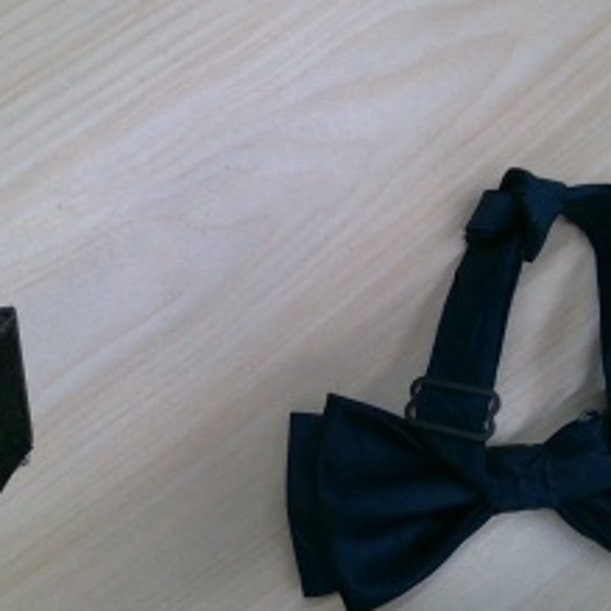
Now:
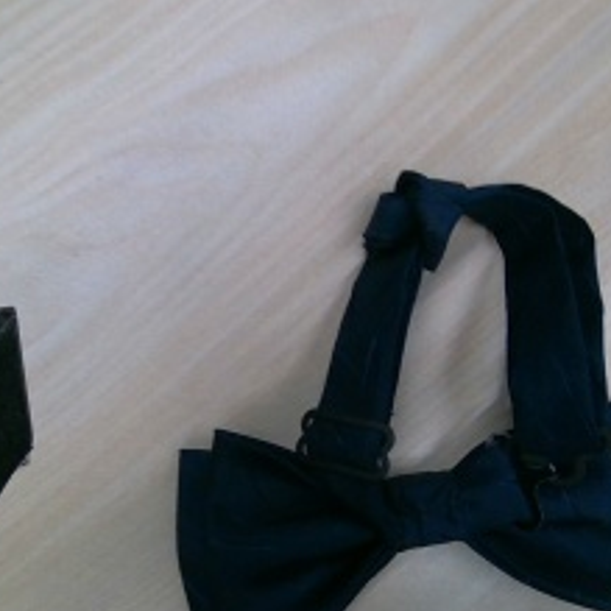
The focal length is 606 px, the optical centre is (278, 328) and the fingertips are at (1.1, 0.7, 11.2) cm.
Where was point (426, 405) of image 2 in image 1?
[518, 385]
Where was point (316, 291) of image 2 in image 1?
[420, 276]
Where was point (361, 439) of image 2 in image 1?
[468, 403]
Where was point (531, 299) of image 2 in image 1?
out of view
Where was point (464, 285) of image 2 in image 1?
[557, 278]
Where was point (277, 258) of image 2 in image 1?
[385, 245]
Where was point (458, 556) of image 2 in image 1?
[551, 522]
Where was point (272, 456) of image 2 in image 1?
[379, 419]
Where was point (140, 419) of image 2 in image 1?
[255, 384]
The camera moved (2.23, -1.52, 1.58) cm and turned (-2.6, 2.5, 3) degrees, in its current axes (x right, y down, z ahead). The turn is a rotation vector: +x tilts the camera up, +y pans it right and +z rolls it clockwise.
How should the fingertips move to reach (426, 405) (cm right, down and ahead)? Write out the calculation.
Same point in image 1: (518, 385)
Lens distortion: small
Without the rotation = (518, 385) rotated by (2.6, -2.5, -3) degrees = (489, 345)
Shift in x = 489 - 426 = 63 px
Pixels from centre = 489 - 278 = 211 px
Depth = (focal length * move right - pixels from centre * move ahead) / shift = (606 * 2.23 - 211 * 1.58) / 63 = (1351.38 - 333.38) / 63 = 1018 / 63 = 16.2 cm
Right of the camera = (x - centre x) * depth / focal length = (426 - 278) * 16.2 / 606 = 4.0 cm
Down from the camera = (y - centre y) * depth / focal length = (405 - 328) * 16.2 / 606 = 2.1 cm
Offset = (right, down, depth) - fingertips = (4.0, 2.1, 16.2) - (1.1, 0.7, 11.2) = (2.9, 1.4, 5.0) cm
Between the fingers? no
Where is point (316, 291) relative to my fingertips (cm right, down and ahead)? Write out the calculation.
Same point in image 1: (420, 276)
Lens distortion: small
Without the rotation = (420, 276) rotated by (2.6, -2.5, -3) degrees = (389, 242)
Shift in x = 389 - 316 = 73 px
Pixels from centre = 389 - 278 = 111 px
Depth = (focal length * move right - pixels from centre * move ahead) / shift = (606 * 2.23 - 111 * 1.58) / 73 = (1351.38 - 175.38) / 73 = 1176 / 73 = 16.1 cm
Right of the camera = (x - centre x) * depth / focal length = (316 - 278) * 16.1 / 606 = 1.0 cm
Down from the camera = (y - centre y) * depth / focal length = (291 - 328) * 16.1 / 606 = -1.0 cm
Offset = (right, down, depth) - fingertips = (1.0, -1.0, 16.1) - (1.1, 0.7, 11.2) = (-0.1, -1.7, 4.9) cm
Between the fingers? no
